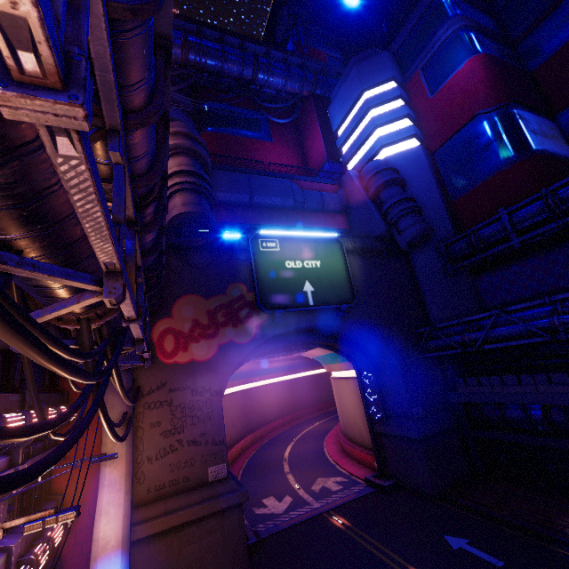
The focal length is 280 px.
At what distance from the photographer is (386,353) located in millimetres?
21781

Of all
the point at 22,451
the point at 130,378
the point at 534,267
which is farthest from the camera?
the point at 534,267

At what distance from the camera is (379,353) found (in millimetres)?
22422

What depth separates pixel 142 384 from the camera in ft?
48.4

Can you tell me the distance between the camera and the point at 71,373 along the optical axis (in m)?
2.79

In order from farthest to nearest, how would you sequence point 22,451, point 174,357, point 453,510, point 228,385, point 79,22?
1. point 228,385
2. point 453,510
3. point 174,357
4. point 22,451
5. point 79,22

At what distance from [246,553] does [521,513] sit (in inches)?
574

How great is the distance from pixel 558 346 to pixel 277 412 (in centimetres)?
4433

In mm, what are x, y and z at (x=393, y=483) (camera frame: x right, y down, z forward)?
(7967, 14536, 20812)

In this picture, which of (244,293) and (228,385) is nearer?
(244,293)

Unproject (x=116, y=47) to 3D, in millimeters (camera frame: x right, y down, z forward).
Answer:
(-2113, -2972, 3568)

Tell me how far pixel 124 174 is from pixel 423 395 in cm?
2358

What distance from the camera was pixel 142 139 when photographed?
201 inches

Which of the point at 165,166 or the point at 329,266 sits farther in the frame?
the point at 329,266

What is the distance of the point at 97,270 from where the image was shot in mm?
4203

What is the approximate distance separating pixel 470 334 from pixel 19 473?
22011 mm

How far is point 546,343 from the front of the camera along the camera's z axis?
53.5 ft

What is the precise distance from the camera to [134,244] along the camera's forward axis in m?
5.96

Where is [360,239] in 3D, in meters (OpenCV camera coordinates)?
(6.32, -3.73, 23.64)

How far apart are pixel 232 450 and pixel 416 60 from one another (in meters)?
47.9

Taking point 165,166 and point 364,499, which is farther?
point 364,499

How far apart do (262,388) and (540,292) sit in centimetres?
4181

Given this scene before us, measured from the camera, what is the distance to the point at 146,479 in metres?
13.5
